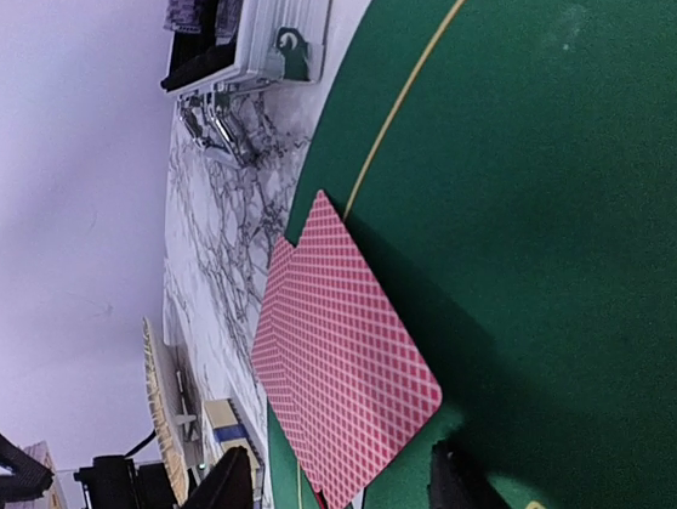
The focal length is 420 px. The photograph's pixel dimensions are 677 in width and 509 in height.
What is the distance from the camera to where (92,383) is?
58.9 centimetres

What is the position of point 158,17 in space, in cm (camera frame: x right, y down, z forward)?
(-22.1, -29.0, 42.4)

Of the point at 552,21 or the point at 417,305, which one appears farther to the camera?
the point at 417,305

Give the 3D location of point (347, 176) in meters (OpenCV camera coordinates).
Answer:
(0.003, -0.024, 0.129)

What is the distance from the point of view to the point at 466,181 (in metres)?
0.09

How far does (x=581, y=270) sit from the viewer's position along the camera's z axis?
65mm

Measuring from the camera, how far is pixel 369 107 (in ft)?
0.39

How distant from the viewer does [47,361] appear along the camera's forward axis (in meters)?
0.53

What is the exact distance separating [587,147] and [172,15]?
0.928ft

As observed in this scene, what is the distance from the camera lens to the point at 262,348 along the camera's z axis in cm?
17.9

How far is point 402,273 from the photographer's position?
0.355ft

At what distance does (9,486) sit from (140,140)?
45.4 centimetres

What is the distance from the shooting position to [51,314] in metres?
0.51

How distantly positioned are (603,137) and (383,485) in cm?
11.2

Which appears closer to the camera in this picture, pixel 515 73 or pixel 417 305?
pixel 515 73

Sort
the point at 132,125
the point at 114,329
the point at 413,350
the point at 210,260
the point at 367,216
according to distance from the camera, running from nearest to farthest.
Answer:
the point at 413,350
the point at 367,216
the point at 210,260
the point at 132,125
the point at 114,329

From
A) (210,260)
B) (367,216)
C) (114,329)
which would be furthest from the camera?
(114,329)

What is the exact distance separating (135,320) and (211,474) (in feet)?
1.92

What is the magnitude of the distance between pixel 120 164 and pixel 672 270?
1.838 feet

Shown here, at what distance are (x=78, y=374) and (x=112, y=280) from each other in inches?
7.39

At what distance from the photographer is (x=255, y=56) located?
0.13 metres

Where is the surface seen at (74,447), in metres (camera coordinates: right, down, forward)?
(-0.495, 0.362, 0.620)

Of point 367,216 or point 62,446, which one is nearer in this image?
point 367,216
